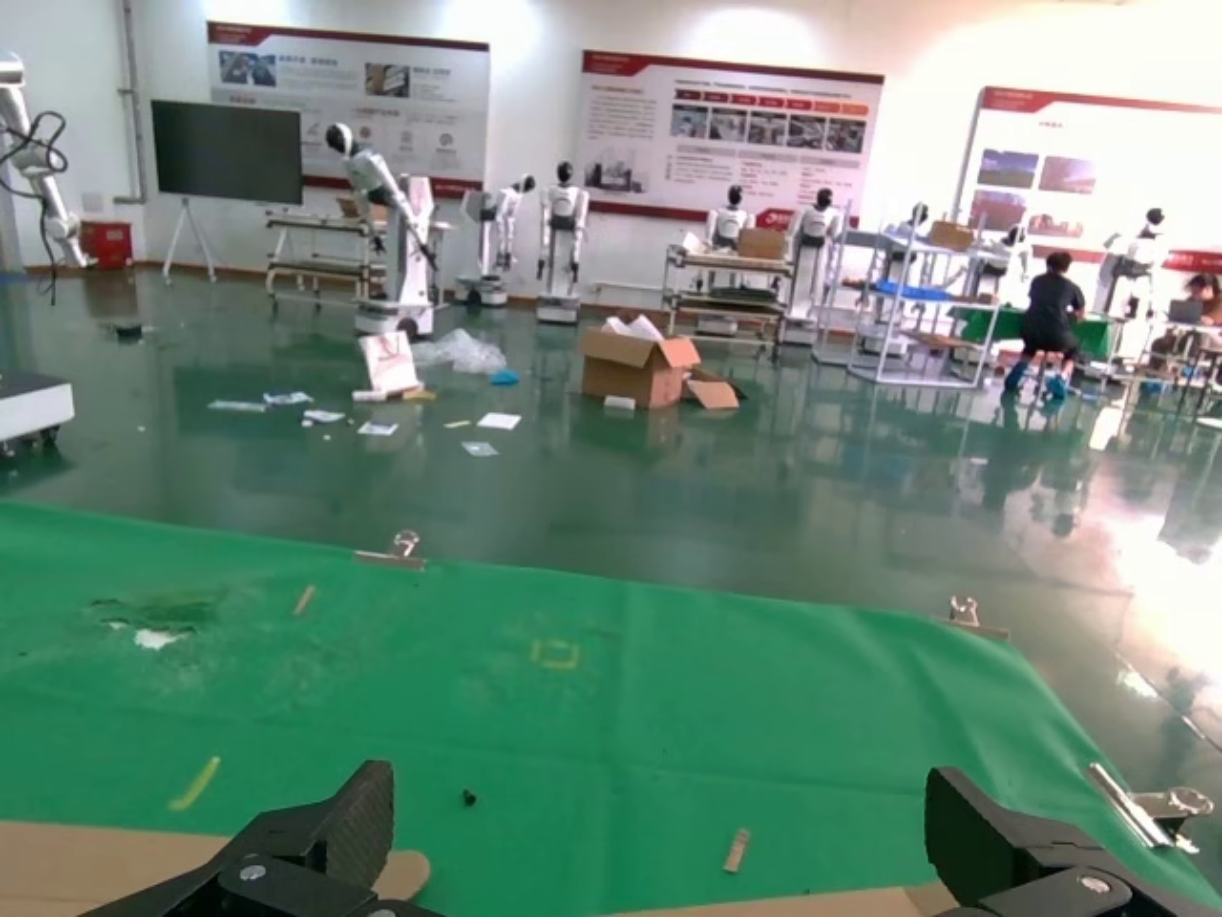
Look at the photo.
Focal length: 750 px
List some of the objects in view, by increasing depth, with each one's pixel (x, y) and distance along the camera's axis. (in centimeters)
- cardboard box: [44, 870]; 39.1 cm
- green cloth: [556, 744]; 52.9 cm
- white paper sheet: [495, 421]; 404.2 cm
- cardboard box: [650, 373]; 418.0 cm
- green cloth: [1093, 335]; 471.2 cm
- humanoid robot: [1129, 268]; 503.8 cm
- clear plastic bag: [466, 354]; 521.0 cm
- cardboard box: [944, 234]; 538.9 cm
- wall poster board: [1077, 170]; 554.5 cm
- humanoid robot: [407, 304]; 558.4 cm
- cardboard box: [755, 243]; 597.9 cm
- humanoid robot: [810, 228]; 605.7 cm
- wall poster board: [661, 136]; 633.0 cm
- humanoid robot: [564, 216]; 636.3 cm
- wall poster board: [422, 104]; 665.8 cm
- humanoid robot: [489, 211]; 676.1 cm
- black display screen: [220, 151]; 689.4 cm
- red box: [109, 243]; 698.5 cm

